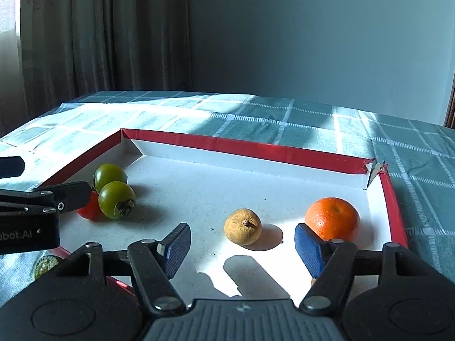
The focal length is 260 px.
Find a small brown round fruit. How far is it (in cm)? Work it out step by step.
Location: (242, 225)
Opposite edges: (230, 240), (256, 214)
Size in the image = sqrt((256 - 230)^2 + (240 - 214)^2) = 37 px
Real size: about 2.8 cm
Distance = focal length * real size / size in the image = 260 * 2.8 / 37 = 19.7 cm
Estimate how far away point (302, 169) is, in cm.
26.6
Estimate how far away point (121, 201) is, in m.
0.20
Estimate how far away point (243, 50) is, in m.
1.09
